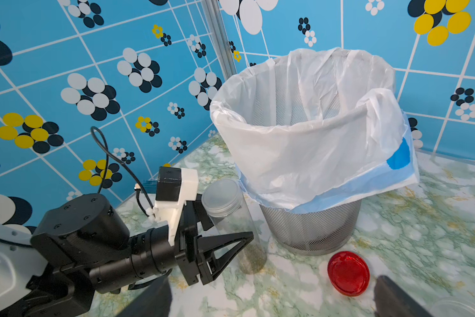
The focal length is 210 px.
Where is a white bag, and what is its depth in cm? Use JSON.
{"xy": [281, 135], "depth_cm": 21.1}
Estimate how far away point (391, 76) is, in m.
0.250
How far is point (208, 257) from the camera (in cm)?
28.3
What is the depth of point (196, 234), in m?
0.297
